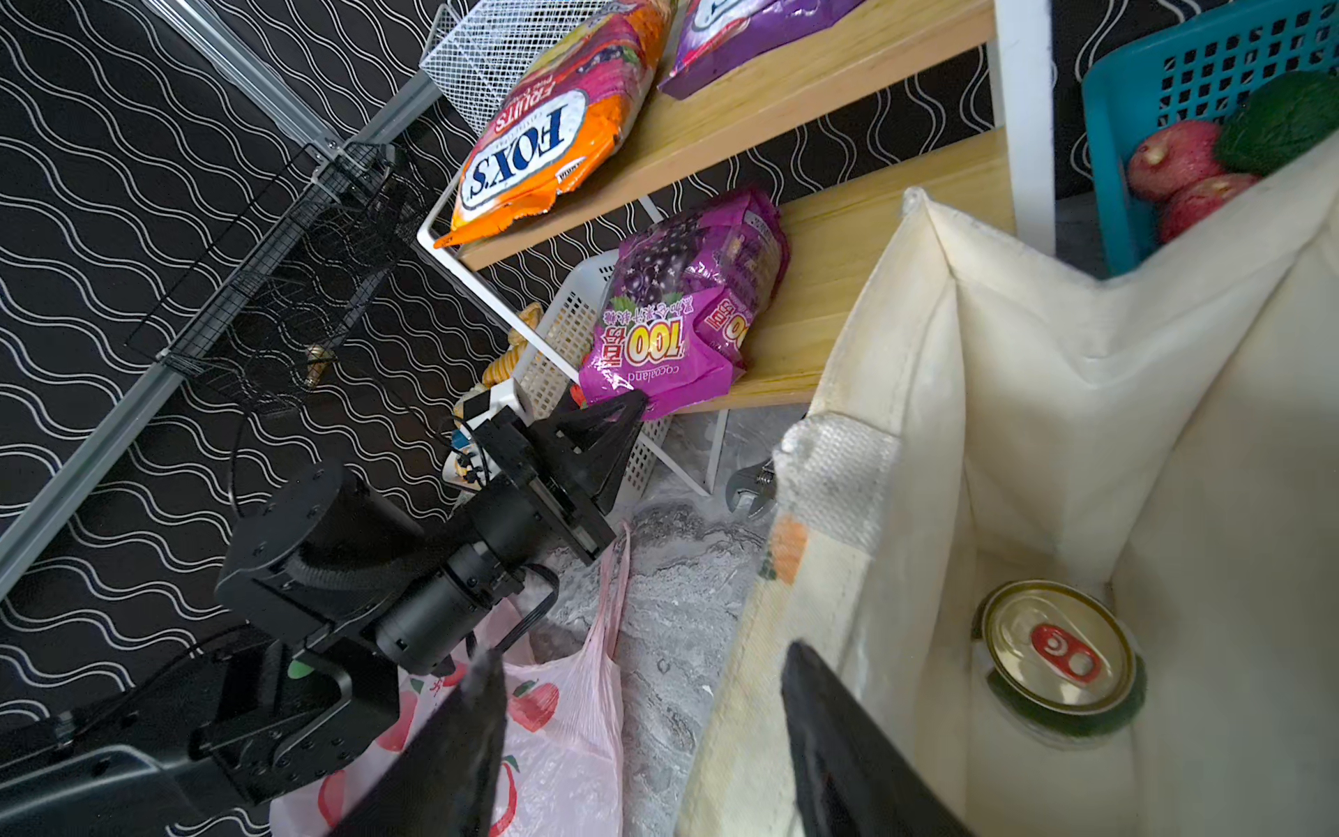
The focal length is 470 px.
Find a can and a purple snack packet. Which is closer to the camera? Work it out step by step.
Can: pixel (1057, 658), depth ~ 21.7 cm
Purple snack packet: pixel (699, 271), depth ~ 30.7 cm
Depths: 21.7 < 30.7
Answer: can
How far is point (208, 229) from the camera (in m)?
0.600
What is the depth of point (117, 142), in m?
0.539
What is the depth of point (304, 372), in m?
0.671
